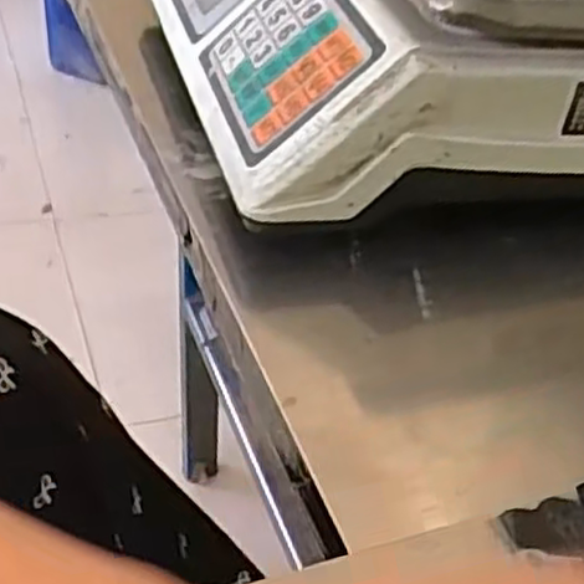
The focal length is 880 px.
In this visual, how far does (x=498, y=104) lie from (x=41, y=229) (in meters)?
1.392

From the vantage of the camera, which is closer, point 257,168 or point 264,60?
point 257,168

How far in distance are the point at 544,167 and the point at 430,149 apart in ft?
0.212

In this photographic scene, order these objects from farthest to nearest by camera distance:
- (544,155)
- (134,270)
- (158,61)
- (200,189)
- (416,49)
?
1. (134,270)
2. (158,61)
3. (200,189)
4. (544,155)
5. (416,49)

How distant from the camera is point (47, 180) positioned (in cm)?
196.7

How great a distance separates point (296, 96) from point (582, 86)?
0.430 ft

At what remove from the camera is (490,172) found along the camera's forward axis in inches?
17.02

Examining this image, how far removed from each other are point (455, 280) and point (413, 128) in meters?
0.100

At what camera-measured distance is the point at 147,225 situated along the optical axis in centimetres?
169.4

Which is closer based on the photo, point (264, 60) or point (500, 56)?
point (500, 56)

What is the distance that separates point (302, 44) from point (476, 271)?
14.5cm

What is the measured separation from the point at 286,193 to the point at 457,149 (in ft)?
0.269

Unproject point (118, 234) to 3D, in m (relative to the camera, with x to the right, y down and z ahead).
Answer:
(-0.325, -0.104, 1.690)

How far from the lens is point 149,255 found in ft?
5.430

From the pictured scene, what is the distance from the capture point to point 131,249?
1665 millimetres

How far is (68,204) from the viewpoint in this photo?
6.245 feet

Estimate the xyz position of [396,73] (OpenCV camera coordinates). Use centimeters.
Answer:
(4.5, -9.2, 39.4)

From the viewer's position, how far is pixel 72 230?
1.682m

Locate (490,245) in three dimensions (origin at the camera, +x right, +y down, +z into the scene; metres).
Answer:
(0.105, -0.024, 0.471)

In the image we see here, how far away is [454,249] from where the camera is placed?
0.468 metres

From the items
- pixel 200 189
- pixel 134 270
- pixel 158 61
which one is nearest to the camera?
pixel 200 189

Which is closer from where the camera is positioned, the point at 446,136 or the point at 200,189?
the point at 446,136

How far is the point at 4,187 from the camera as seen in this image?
77.60 inches
